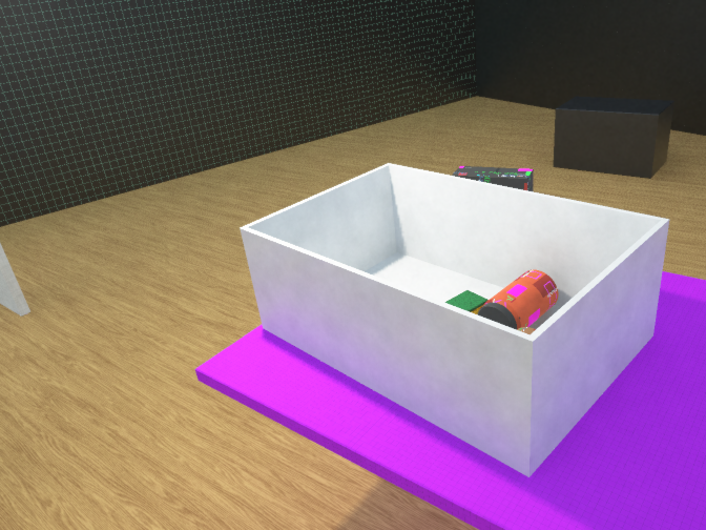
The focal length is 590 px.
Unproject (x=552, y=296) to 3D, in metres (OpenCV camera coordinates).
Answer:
(0.362, 0.056, 1.059)

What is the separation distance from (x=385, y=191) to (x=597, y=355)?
2.052 feet

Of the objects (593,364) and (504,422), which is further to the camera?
(593,364)

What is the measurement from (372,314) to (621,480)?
0.400 meters

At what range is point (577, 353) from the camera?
781 mm

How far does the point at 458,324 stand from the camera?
755 millimetres

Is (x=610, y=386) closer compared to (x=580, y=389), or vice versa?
(x=580, y=389)

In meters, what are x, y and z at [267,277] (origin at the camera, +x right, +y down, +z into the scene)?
(-0.156, 0.022, 1.080)

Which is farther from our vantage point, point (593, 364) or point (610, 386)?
point (610, 386)

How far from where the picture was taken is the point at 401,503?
1563 mm

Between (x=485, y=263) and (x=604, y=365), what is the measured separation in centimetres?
38.5

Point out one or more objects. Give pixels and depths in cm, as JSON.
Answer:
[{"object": "jar", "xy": [521, 301], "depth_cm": 101.4}]

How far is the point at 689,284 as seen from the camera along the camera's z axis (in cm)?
113.2

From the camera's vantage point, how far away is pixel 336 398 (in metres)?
0.966

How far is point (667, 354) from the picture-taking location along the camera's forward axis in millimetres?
957

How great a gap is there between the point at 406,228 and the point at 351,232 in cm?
14.3

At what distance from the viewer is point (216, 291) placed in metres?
2.735

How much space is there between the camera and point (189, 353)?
2.312 meters
